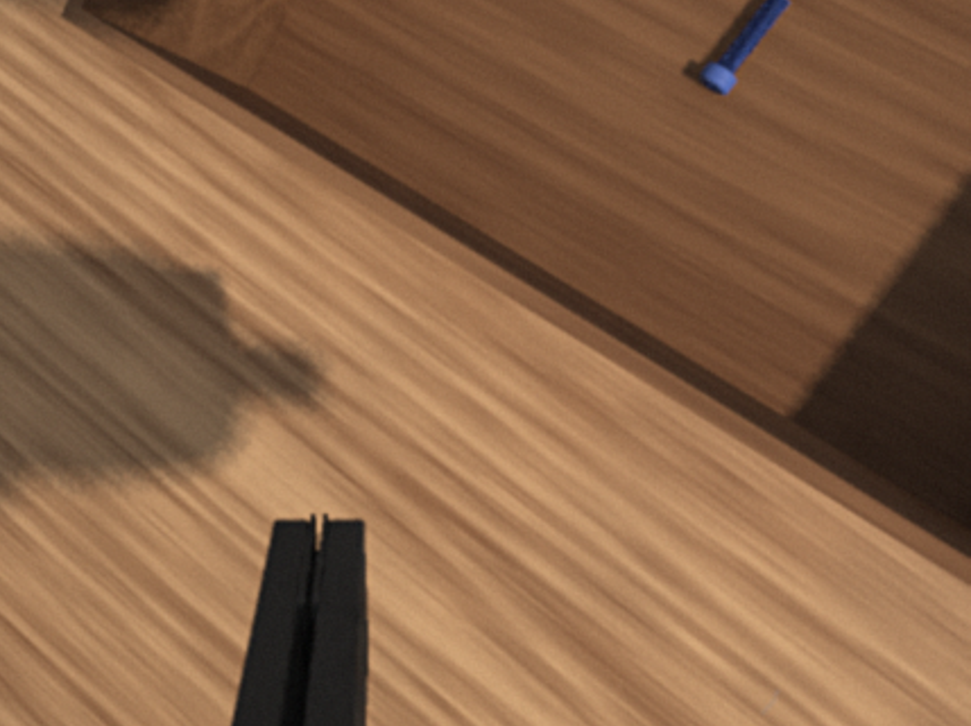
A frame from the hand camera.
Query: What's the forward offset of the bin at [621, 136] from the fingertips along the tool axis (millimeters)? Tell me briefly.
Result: Still 79 mm.
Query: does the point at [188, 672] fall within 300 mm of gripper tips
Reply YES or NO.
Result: YES
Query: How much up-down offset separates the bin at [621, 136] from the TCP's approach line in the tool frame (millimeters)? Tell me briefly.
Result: Approximately 39 mm up.
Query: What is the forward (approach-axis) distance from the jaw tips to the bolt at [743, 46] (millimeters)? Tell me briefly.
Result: 74 mm from the fingertips.
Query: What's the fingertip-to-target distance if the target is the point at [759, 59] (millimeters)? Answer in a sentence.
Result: The point at [759, 59] is 121 mm away.
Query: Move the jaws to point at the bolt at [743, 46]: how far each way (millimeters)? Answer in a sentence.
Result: Move 72 mm right and 57 mm up to align with the bolt at [743, 46].
